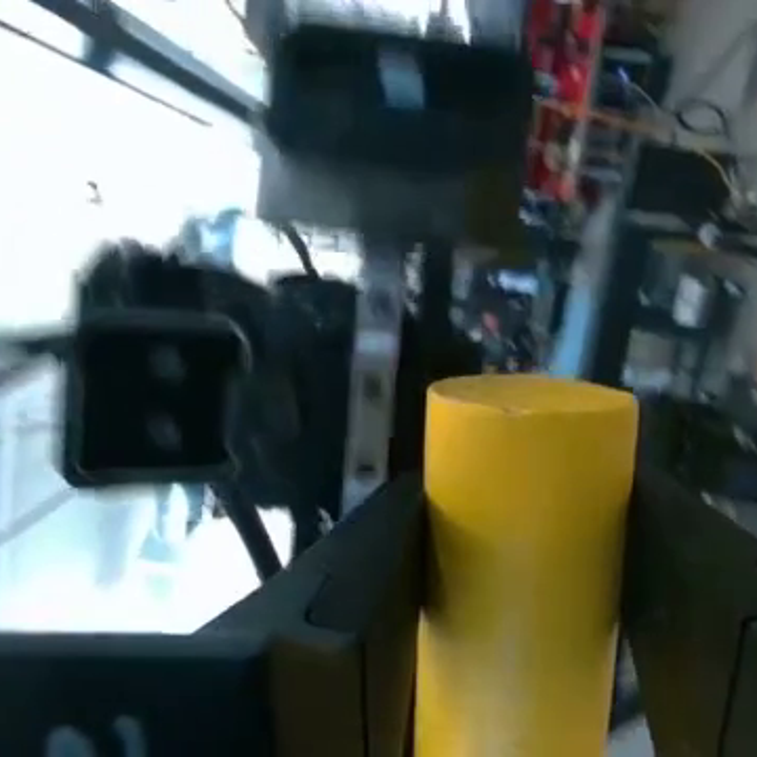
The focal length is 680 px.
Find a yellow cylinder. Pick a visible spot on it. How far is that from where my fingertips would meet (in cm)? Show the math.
Where the fingertips would meet: at (504, 500), depth: about 10.9 cm
Yellow cylinder: at (530, 434), depth: about 8.5 cm
Ahead = object depth - fingertip depth = 8.5 - 10.9 = -2.4 cm
Right of the fingertips: about 0.1 cm
Down from the fingertips: about -1.2 cm
Total distance = sqrt(ahead^2 + right^2 + down^2) = sqrt((-2.4)^2 + 0.1^2 + (-1.2)^2) = 2.7 cm
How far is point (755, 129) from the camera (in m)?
3.438
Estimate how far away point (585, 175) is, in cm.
507.4
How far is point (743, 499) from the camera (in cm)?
52.1
